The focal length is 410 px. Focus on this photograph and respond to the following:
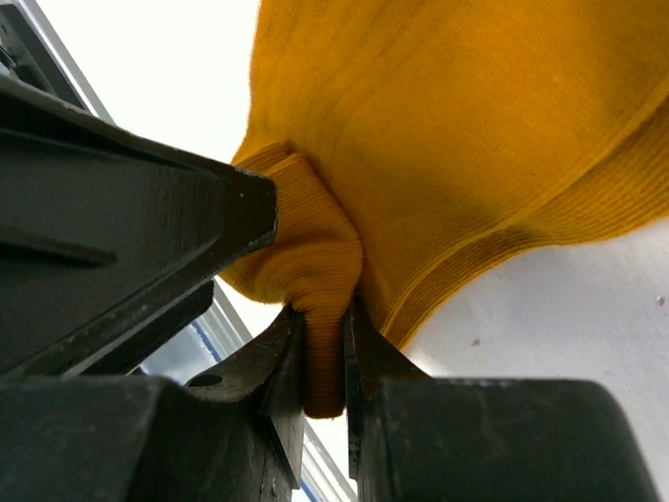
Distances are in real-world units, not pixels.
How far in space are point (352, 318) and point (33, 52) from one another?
0.279 metres

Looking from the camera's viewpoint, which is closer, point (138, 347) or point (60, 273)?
point (60, 273)

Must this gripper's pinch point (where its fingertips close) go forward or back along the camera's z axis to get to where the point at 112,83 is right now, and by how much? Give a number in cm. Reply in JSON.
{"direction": "forward", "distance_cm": 6.2}

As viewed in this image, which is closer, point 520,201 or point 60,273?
point 60,273

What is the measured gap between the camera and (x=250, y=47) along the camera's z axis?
4.96 inches

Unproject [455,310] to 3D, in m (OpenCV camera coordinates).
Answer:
(0.033, 0.018, 0.121)

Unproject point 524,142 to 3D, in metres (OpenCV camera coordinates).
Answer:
(0.036, -0.021, 0.080)

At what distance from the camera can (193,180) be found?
0.079m

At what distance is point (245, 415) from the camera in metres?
0.046

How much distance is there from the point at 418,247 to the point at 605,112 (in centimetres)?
5.3

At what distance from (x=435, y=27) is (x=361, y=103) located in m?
0.024

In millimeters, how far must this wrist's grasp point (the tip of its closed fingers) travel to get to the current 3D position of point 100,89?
185

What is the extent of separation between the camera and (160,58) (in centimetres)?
16.5

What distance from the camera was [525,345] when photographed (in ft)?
0.358

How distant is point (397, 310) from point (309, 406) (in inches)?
1.53

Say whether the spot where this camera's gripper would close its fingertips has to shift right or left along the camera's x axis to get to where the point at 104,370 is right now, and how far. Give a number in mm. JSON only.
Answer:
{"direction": "left", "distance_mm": 60}

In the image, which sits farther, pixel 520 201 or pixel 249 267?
pixel 249 267

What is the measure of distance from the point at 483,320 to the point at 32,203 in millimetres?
106

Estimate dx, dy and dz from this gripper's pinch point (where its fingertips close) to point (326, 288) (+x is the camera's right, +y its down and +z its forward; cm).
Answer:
(0.1, -0.7, -2.8)

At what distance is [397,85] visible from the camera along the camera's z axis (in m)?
0.093

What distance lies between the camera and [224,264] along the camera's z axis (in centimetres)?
7.7

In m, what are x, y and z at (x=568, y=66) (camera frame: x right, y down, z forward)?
(0.039, -0.031, 0.070)

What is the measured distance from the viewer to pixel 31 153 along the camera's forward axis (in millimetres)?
66

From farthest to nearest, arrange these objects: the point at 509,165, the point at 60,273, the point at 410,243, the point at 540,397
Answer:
the point at 410,243
the point at 509,165
the point at 60,273
the point at 540,397

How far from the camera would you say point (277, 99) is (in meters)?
0.115

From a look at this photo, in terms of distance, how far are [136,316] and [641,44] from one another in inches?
3.55

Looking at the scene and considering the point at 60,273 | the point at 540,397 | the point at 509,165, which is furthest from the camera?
the point at 509,165
